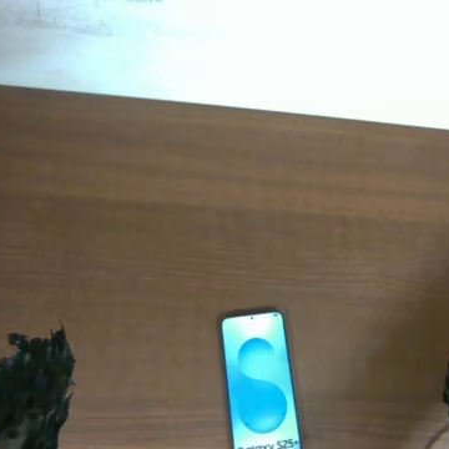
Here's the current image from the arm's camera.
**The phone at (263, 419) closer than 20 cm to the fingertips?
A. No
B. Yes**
A

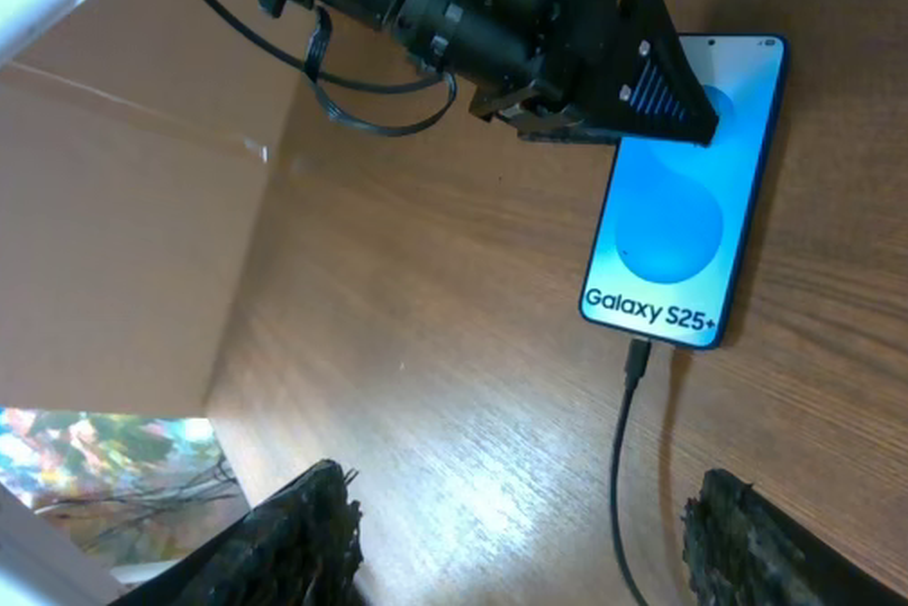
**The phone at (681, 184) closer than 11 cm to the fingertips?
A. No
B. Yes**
A

